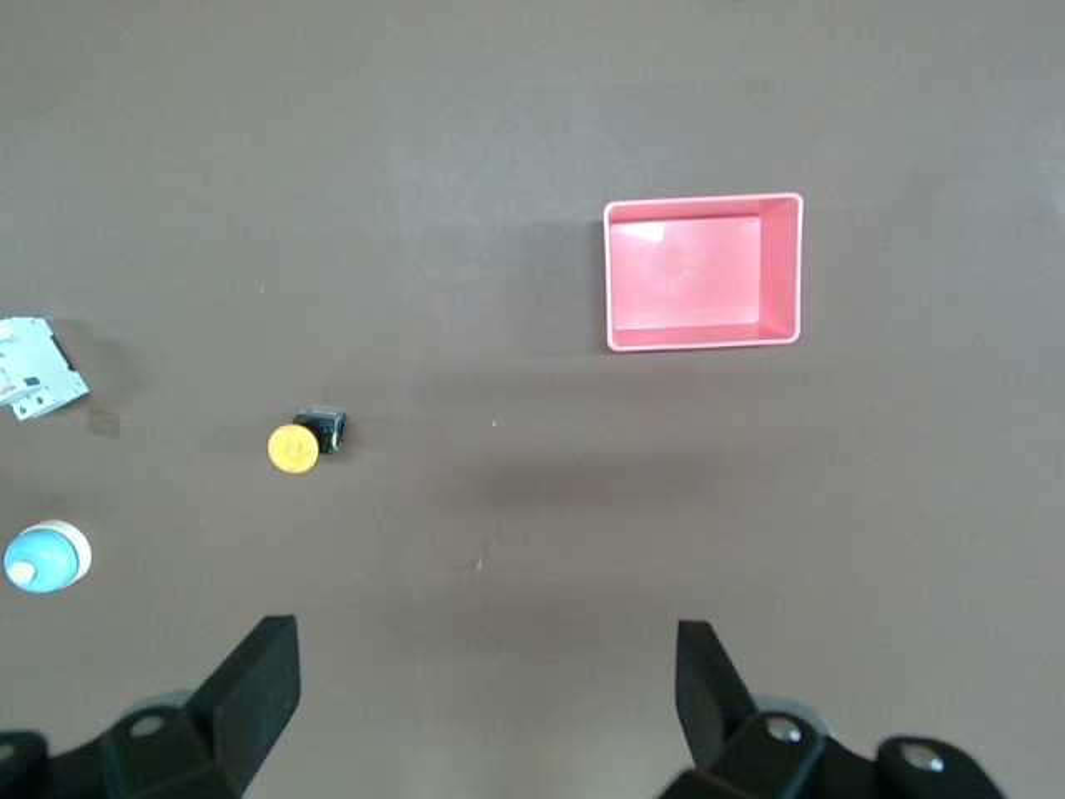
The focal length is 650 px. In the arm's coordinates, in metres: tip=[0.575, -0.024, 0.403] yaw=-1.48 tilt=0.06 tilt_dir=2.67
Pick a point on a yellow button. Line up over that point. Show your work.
Yellow button: pixel (293, 445)
Going straight down, the gripper lands at: (534, 393)
Offset right in the picture ≈ -0.187 m
Offset up in the picture ≈ -0.028 m
Picture right, in the arm's axes = (cos(yaw), sin(yaw)) = (cos(-1.48), sin(-1.48)) = (0.091, -0.996)
Picture up, in the arm's axes = (-sin(yaw), cos(yaw)) = (0.996, 0.091)
Move = offset right × picture right + offset up × picture up = -0.187 × (0.091, -0.996) + (-0.028) × (0.996, 0.091) = (-0.045, 0.184) m
New position = tip + move = (0.575, -0.024) + (-0.045, 0.184) = (0.530, 0.160) m
Length of the move = √((-0.045)² + 0.184²) = 0.189 m
Lined up already (within 0.02 m)? 0.189 ≥ 0.02, so no
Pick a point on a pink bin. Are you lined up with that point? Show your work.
Pink bin: pixel (701, 267)
Going straight down, the gripper lands at: (534, 393)
Offset right in the picture ≈ 0.143 m
Offset up in the picture ≈ 0.106 m
Picture right, in the arm's axes = (cos(yaw), sin(yaw)) = (cos(-1.48), sin(-1.48)) = (0.091, -0.996)
Picture up, in the arm's axes = (-sin(yaw), cos(yaw)) = (0.996, 0.091)
Move = offset right × picture right + offset up × picture up = 0.143 × (0.091, -0.996) + 0.106 × (0.996, 0.091) = (0.119, -0.133) m
New position = tip + move = (0.575, -0.024) + (0.119, -0.133) = (0.694, -0.157) m
Length of the move = √(0.119² + (-0.133)²) = 0.178 m
Lined up (within 0.02 m)? 0.178 ≥ 0.02, so no
